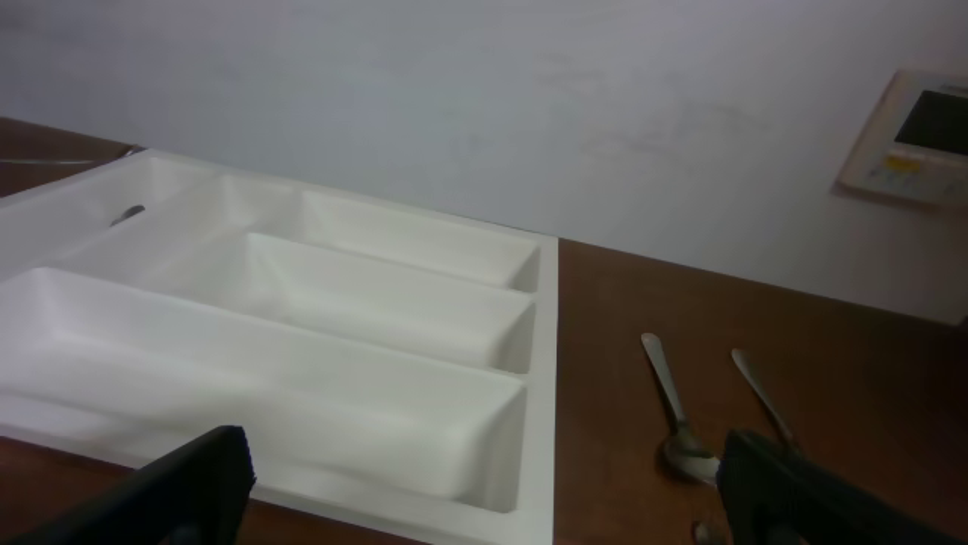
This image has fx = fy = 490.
Q1. In image terms, is the metal spoon at (687, 454) left of the end effector? (Y/N)
A1. N

Q2. How far is the metal spoon at (687, 454) from where the picture was taken? Use a full sentence.
A2. The metal spoon at (687, 454) sits 326 mm from the camera.

